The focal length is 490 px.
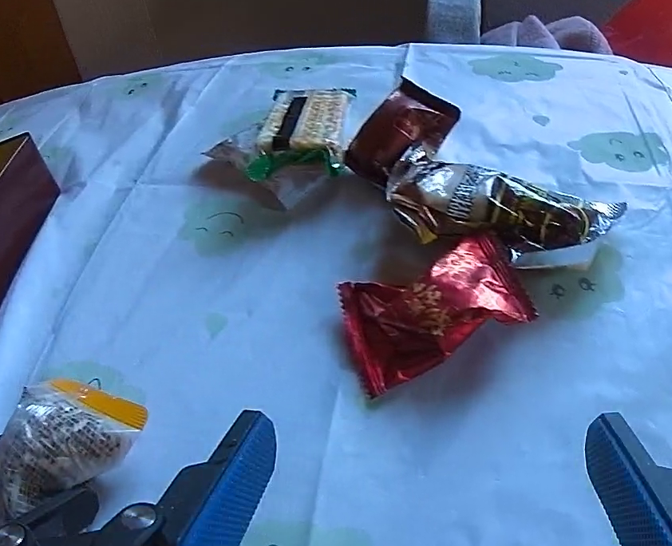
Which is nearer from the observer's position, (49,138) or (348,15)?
(49,138)

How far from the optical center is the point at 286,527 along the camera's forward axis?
158 millimetres

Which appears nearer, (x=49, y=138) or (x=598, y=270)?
(x=598, y=270)

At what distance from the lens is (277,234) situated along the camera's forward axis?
26.2 cm

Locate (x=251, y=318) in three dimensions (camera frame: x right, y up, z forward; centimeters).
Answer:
(-4.0, -2.1, 22.7)

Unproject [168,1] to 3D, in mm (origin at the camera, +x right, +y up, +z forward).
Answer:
(-581, 861, 1351)

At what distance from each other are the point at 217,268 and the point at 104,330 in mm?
70

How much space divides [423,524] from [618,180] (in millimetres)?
215

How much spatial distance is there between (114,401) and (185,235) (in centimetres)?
11.6

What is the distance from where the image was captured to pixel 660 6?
0.46 m

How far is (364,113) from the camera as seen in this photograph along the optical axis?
32.5 centimetres

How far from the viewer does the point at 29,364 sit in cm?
22.7

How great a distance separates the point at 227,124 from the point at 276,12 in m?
1.17

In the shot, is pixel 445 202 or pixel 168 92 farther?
pixel 168 92

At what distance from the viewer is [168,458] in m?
0.18

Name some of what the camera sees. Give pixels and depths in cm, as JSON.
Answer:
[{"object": "brown packet", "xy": [401, 127], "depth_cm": 25.6}, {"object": "red foil packet", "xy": [433, 318], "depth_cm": 18.4}, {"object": "cracker pack", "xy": [310, 119], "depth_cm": 28.4}, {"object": "dark foil-wrapped bar", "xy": [497, 207], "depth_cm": 20.3}]

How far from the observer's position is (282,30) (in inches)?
53.02

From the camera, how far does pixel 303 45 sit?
137.0cm
